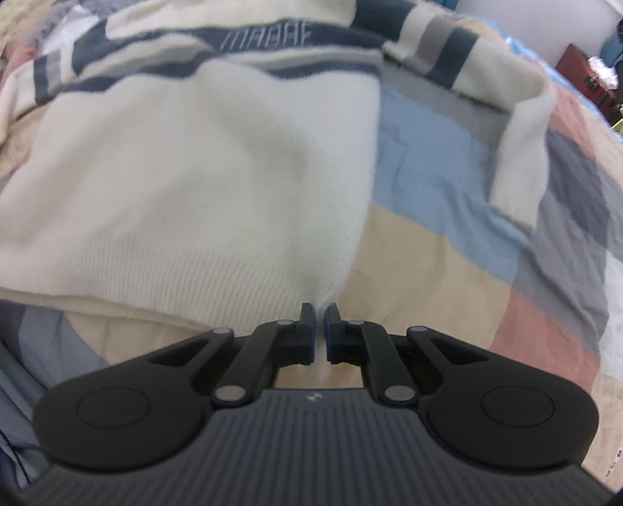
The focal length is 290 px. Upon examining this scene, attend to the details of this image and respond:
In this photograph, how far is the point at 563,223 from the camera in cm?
25.0

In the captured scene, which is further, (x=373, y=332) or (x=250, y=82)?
(x=250, y=82)

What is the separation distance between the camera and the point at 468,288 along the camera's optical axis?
0.224 m

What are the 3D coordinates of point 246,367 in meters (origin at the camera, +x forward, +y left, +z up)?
(0.068, 0.018, -0.032)

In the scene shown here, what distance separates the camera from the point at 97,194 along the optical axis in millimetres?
215

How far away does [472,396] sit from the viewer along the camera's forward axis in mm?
52

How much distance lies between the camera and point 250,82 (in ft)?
0.798

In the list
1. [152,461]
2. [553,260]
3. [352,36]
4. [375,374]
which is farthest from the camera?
[352,36]

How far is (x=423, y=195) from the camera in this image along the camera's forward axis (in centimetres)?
24.8

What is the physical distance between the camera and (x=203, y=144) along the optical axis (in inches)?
9.59

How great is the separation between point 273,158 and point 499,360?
0.208m

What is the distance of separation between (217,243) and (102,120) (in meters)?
0.234

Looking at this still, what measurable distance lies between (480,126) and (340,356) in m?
0.327

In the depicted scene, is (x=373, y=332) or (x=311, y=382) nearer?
(x=373, y=332)

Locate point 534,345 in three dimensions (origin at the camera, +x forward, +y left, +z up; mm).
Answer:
(211, -213, -101)

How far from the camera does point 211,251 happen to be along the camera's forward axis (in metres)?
0.197

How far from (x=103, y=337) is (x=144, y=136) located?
203mm

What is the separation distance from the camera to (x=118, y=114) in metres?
0.253

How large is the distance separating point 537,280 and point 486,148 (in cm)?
15.6

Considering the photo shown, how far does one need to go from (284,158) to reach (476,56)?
28.5 centimetres

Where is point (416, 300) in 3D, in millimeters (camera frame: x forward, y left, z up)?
(216, -79, -46)

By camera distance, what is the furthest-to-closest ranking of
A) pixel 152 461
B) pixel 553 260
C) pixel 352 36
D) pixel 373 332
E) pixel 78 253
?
pixel 352 36
pixel 553 260
pixel 78 253
pixel 373 332
pixel 152 461

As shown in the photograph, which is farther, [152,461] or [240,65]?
[240,65]
